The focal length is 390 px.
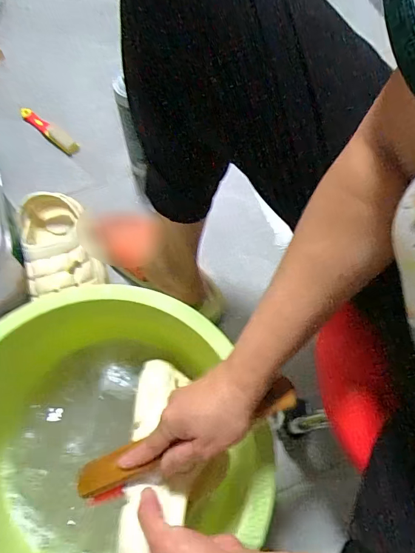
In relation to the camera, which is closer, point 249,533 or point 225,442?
point 225,442

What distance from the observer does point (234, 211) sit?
0.66 meters

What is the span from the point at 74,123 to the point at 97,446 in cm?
66.7

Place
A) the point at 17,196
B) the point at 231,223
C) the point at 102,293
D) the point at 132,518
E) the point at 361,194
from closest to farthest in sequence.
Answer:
the point at 361,194
the point at 132,518
the point at 102,293
the point at 231,223
the point at 17,196

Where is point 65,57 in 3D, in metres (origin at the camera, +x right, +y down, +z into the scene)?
(-0.323, -0.498, 0.896)

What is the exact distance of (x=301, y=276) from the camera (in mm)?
307

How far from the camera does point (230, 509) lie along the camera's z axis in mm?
441

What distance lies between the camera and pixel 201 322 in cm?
47.9

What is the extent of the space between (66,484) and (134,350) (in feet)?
0.64

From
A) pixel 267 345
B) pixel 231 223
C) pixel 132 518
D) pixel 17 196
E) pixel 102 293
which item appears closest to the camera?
pixel 267 345

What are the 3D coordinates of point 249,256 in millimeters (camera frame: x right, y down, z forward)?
(77, -37, 721)

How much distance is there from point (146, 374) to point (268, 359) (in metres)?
0.26

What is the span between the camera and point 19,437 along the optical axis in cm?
54.2

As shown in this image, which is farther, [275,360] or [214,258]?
[214,258]

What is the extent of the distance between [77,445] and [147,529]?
24.0 cm

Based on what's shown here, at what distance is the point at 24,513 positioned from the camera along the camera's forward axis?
1.668 ft

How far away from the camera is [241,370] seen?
32.5cm

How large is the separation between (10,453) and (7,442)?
0.053 feet

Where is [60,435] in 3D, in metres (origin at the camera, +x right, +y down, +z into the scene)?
(-0.208, 0.224, 0.555)

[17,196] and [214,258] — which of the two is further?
[17,196]

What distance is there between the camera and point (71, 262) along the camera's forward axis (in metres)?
0.60

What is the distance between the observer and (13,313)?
473 millimetres

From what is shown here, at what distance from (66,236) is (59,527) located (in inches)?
16.94
